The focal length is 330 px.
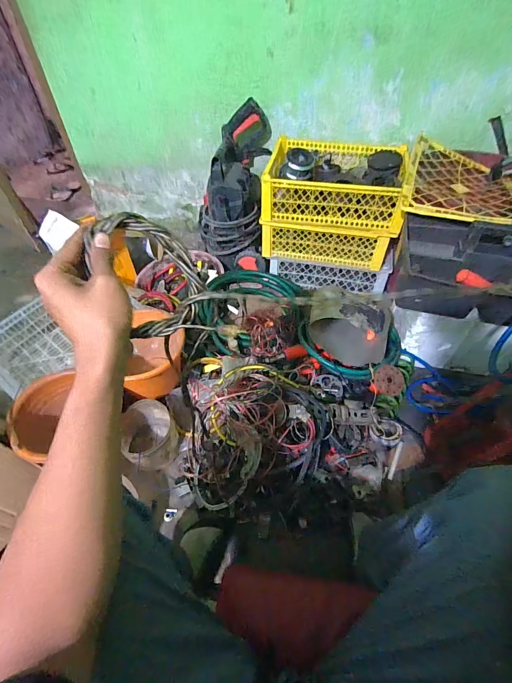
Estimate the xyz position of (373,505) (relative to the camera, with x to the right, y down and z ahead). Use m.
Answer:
(0.277, 0.390, 0.732)

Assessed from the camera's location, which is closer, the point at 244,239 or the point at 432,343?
the point at 432,343

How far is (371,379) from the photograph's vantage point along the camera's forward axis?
893 mm

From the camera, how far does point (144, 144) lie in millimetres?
1292

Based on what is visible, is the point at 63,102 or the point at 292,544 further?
the point at 63,102

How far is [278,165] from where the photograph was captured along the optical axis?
43.68 inches

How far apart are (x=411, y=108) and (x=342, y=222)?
1.244 ft

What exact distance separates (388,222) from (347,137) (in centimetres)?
35.7

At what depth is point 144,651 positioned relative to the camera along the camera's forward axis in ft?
1.098

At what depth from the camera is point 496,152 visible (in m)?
1.008

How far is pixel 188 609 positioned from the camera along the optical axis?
385 millimetres

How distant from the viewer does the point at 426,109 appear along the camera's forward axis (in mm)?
1025

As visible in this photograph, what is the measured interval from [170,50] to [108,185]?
1.774 ft

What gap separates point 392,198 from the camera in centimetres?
94.1

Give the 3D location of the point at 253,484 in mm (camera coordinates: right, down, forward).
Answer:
(-5, 353, 766)

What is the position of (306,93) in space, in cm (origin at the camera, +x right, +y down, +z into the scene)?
(15.5, -74.5, 108.2)

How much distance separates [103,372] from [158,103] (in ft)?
4.033

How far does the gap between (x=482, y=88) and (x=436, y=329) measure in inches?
25.14

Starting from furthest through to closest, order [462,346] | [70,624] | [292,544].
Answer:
[462,346]
[292,544]
[70,624]

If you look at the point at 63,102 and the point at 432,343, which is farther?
the point at 63,102

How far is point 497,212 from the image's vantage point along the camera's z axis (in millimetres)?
816

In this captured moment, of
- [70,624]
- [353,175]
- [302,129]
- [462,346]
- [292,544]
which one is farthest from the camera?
[302,129]

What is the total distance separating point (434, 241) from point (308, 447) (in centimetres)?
58.5
